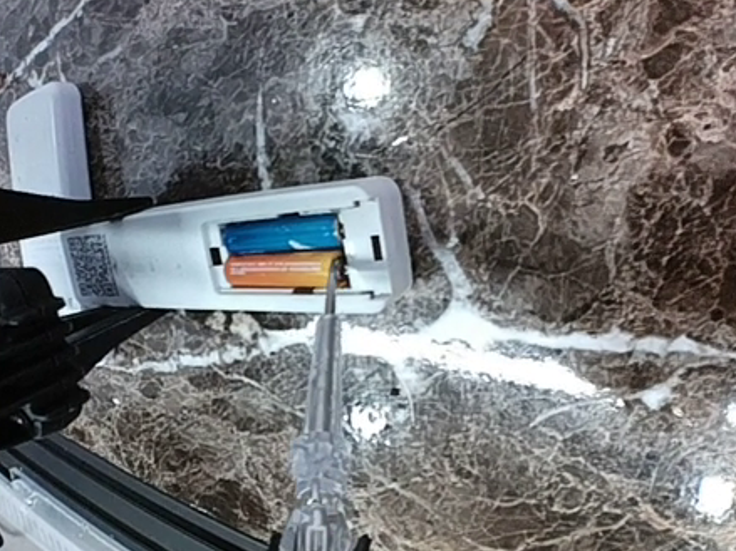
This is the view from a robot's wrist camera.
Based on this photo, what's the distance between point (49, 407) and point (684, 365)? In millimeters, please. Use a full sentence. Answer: The segment joining point (49, 407) and point (684, 365) has a length of 148 mm.
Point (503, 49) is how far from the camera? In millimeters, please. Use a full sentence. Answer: The depth of point (503, 49) is 141 mm.
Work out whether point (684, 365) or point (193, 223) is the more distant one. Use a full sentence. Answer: Depth comparison of point (684, 365) and point (193, 223): the farther is point (193, 223).
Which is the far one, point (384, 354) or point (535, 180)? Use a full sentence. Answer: Between point (384, 354) and point (535, 180), the one lying at greater depth is point (384, 354).
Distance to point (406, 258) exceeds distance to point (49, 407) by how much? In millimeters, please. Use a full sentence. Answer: The additional distance from the camera to point (406, 258), beyond point (49, 407), is 65 mm.
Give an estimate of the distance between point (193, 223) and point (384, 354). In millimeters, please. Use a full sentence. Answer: The Euclidean distance from point (193, 223) to point (384, 354) measures 74 mm.
